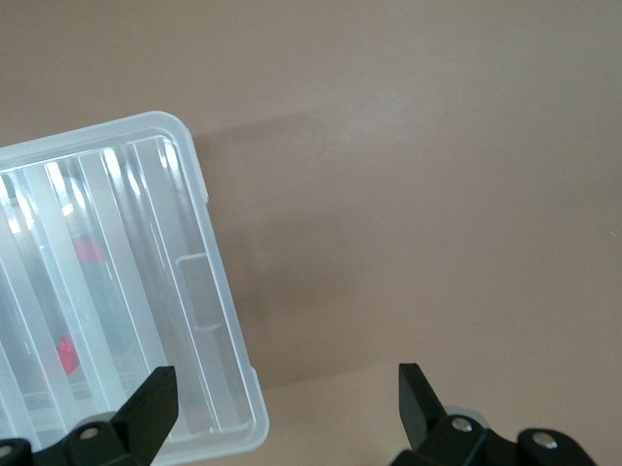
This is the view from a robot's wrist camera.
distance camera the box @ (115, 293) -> 506 mm
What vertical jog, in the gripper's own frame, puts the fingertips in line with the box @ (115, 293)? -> Down 60 mm
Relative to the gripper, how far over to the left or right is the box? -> Left 254 mm
